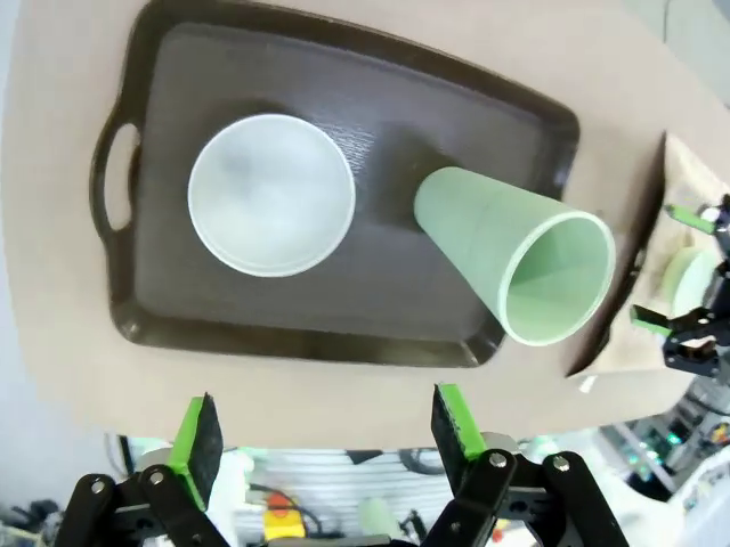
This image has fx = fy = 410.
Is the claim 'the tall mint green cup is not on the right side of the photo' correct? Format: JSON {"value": "no"}
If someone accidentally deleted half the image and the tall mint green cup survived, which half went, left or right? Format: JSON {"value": "left"}
